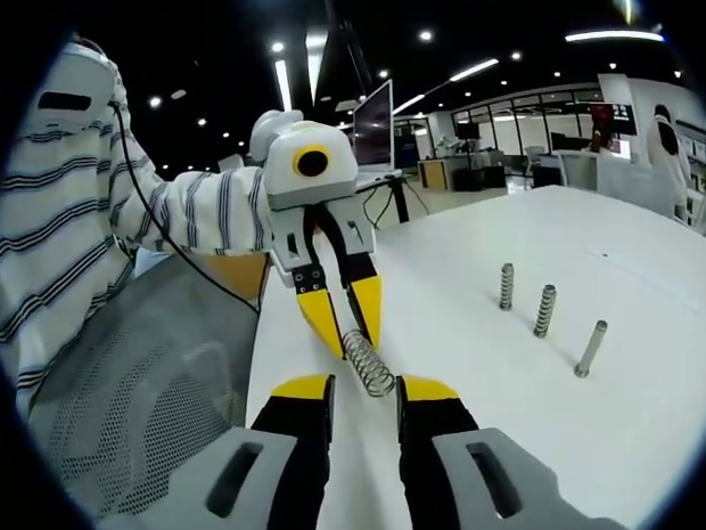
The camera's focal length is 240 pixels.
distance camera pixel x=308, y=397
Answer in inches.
Somewhere near 3.3 in.
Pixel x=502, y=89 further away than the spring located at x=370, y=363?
yes
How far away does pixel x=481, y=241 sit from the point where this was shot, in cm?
Depth: 43.4 cm.
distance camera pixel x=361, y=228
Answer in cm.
Depth: 19.0 cm.
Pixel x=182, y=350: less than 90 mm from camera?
no
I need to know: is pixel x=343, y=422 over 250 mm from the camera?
no
